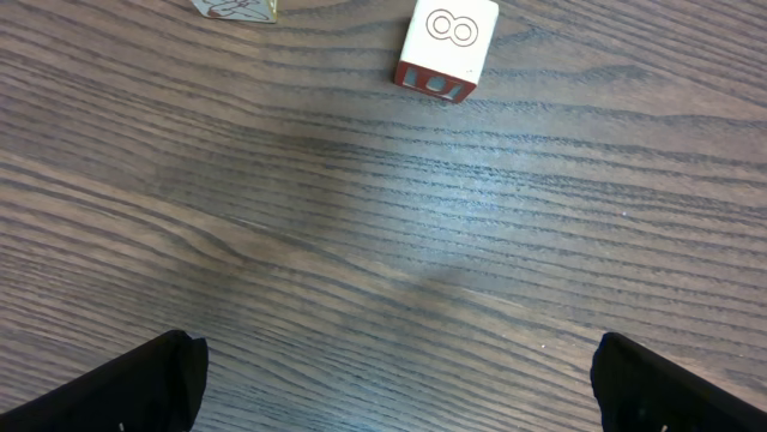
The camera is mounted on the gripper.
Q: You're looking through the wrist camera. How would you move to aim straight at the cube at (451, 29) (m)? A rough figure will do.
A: right 0.02 meters, then up 0.07 meters
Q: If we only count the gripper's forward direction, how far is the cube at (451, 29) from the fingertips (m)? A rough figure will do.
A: 0.08 meters
